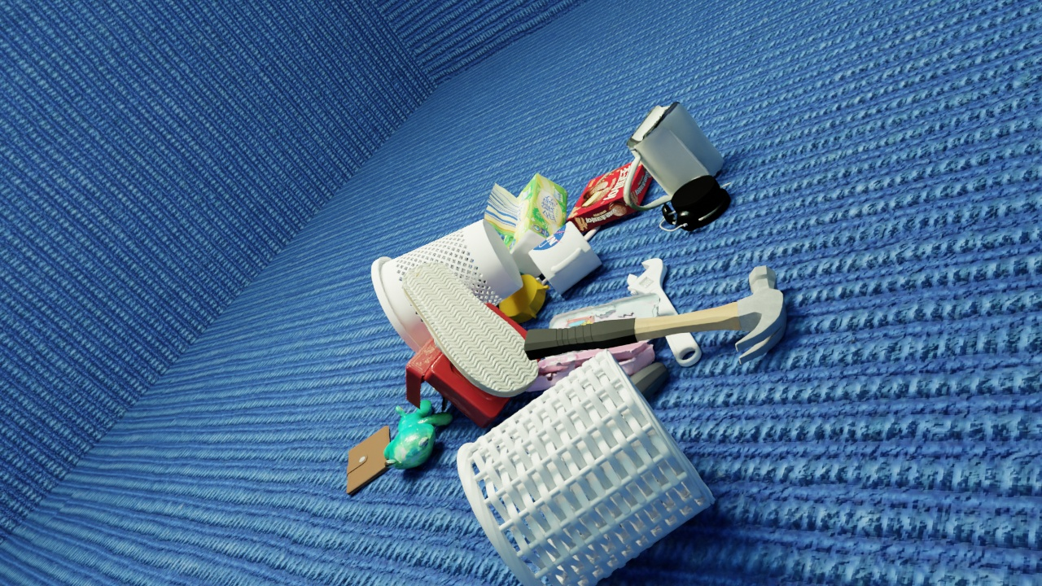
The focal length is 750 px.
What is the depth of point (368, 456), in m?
1.246
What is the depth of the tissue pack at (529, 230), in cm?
140.5
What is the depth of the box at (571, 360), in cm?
105.0
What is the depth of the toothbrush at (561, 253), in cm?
137.2
